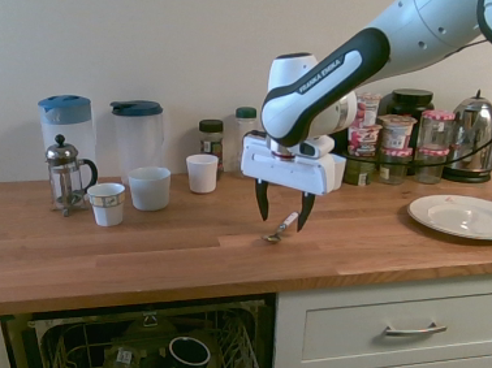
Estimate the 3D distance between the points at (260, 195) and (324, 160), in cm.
17.7
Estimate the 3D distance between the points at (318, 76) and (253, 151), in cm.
30.5
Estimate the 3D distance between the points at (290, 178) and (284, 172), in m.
0.018
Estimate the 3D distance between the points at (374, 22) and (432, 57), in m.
0.092
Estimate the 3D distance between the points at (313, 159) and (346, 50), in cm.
27.0
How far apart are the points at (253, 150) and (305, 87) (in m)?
0.277
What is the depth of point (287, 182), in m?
1.039
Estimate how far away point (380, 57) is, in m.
0.702
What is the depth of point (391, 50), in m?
0.700
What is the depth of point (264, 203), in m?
1.105
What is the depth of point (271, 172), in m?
1.052
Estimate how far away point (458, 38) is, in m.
0.665
